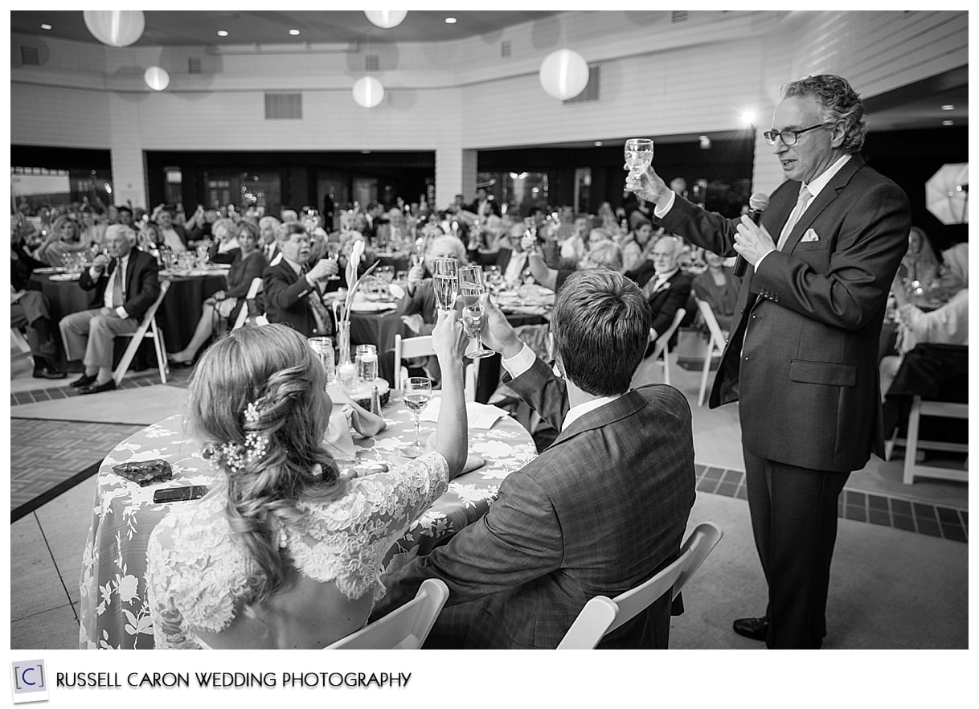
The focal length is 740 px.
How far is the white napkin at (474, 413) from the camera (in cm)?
251.4
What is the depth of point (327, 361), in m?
2.602
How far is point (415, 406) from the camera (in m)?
2.156
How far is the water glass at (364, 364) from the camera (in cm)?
256.2
